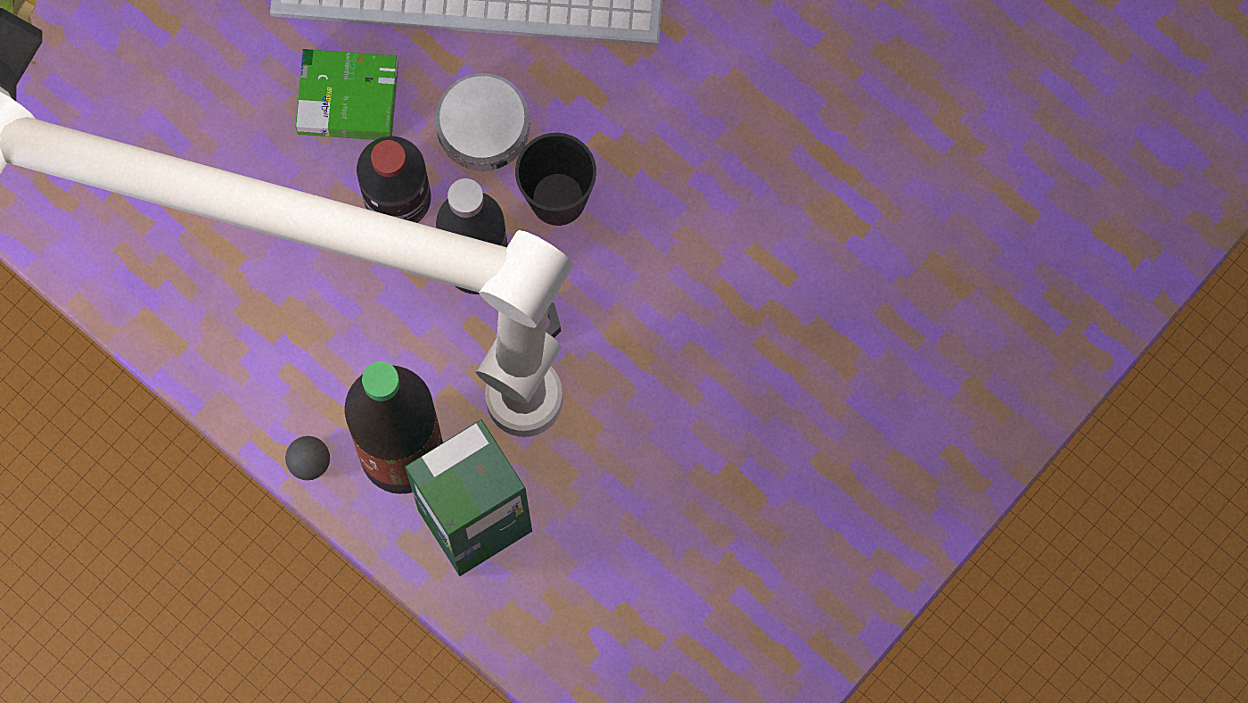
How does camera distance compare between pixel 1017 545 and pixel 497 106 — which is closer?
pixel 497 106

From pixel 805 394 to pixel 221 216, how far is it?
67.2 centimetres

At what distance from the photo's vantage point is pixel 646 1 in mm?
3760

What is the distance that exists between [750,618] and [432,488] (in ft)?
1.14

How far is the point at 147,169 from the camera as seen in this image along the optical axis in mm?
3253

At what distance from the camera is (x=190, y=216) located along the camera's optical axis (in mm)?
3735

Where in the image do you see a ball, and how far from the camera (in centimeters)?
[307,458], 364.4 centimeters

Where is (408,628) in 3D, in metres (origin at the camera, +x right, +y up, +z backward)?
(-0.226, -0.290, -4.304)

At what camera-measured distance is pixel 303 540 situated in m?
4.33

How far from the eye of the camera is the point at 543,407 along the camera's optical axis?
3.66 meters

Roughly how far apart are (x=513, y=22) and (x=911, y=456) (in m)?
0.54

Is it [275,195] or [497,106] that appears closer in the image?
[275,195]

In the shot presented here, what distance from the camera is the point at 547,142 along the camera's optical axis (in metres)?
3.67

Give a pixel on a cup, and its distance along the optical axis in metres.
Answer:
[556, 177], 3.737 metres

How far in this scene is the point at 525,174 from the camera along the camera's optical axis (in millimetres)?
3682

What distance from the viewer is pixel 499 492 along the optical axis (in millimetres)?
3469

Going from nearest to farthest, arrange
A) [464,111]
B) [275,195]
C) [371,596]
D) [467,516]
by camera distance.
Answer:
[275,195] < [467,516] < [464,111] < [371,596]

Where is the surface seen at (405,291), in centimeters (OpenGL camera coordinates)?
(-19.8, 5.5, -371.8)

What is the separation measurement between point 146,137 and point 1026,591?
1.12 m
